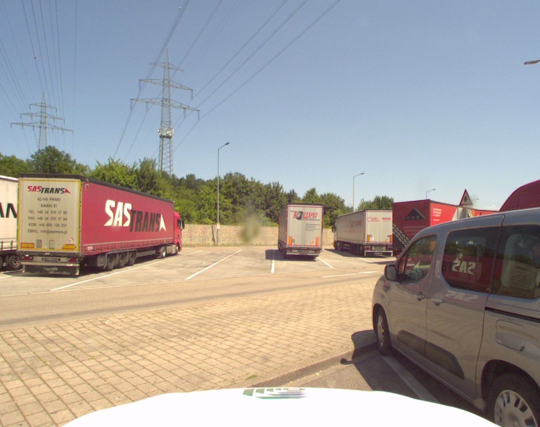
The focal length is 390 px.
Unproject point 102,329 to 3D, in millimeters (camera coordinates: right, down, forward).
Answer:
(-2629, 1799, 5898)

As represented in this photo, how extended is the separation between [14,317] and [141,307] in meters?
2.43

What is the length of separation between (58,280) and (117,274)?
2586 mm

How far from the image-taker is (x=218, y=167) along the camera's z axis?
48.6m

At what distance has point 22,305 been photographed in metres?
9.13

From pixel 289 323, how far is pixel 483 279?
4.02m

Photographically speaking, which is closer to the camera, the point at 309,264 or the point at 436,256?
the point at 436,256

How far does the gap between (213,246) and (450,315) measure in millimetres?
44385

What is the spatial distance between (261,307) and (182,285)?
19.4 feet

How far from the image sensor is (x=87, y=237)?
15553 mm

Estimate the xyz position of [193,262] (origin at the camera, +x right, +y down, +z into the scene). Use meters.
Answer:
(-4.76, 3.01, 23.51)

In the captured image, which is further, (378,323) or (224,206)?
(224,206)

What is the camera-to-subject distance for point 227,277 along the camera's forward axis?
55.0 feet

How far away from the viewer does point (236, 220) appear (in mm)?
53977

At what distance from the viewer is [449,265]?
3363 millimetres

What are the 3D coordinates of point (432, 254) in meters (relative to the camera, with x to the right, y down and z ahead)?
(1.58, 0.40, 3.73)

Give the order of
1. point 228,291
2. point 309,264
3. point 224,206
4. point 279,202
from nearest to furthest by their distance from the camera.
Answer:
point 228,291 → point 309,264 → point 224,206 → point 279,202

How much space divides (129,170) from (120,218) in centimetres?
2820

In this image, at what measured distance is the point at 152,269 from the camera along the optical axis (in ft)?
63.4

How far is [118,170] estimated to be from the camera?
4573cm

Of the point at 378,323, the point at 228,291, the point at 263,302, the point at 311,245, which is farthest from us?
the point at 311,245

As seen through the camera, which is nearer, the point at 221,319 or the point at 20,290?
the point at 221,319

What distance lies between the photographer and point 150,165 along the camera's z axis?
46705 mm
